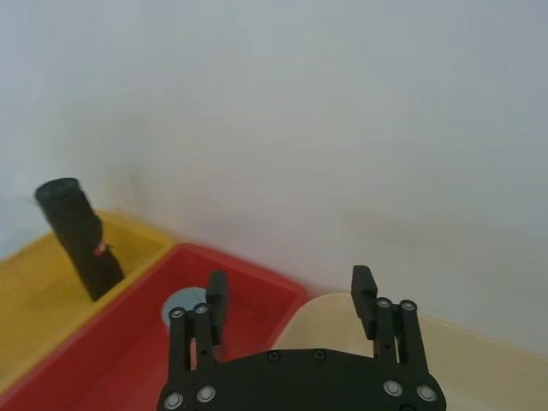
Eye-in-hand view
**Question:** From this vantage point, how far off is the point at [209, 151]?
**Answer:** The point at [209, 151] sits about 36.0 cm away.

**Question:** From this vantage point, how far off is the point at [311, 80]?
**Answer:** The point at [311, 80] sits about 27.4 cm away.

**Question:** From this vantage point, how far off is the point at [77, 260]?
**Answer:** The point at [77, 260] sits about 37.4 cm away.

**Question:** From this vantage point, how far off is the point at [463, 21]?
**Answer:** The point at [463, 21] sits about 19.6 cm away.

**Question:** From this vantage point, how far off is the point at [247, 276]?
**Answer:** The point at [247, 276] sits about 39.0 cm away.

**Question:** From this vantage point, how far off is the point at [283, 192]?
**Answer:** The point at [283, 192] sits about 34.1 cm away.

